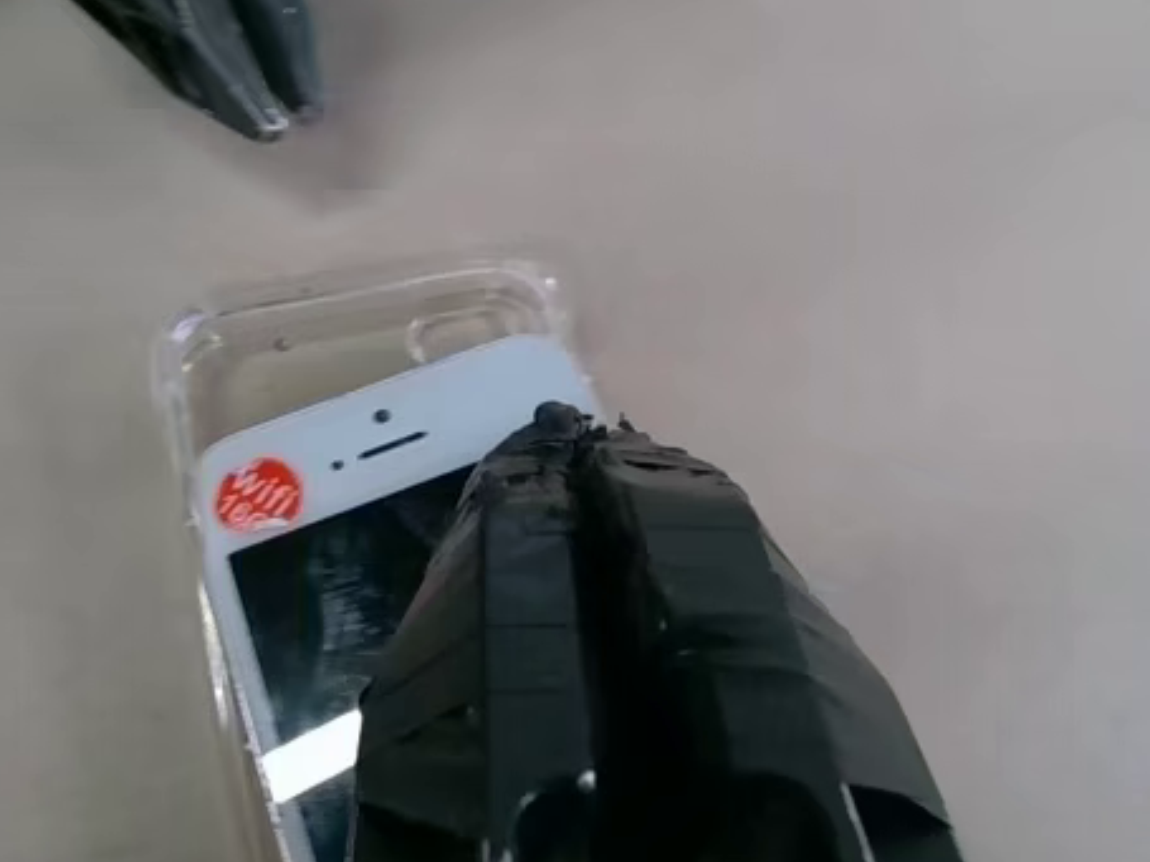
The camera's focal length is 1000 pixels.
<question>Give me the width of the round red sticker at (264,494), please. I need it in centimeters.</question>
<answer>1.1 cm.</answer>
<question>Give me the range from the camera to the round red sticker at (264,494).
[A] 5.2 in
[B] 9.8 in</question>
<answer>A</answer>
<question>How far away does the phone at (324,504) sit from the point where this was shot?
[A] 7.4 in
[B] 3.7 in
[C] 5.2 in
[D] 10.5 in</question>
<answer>C</answer>
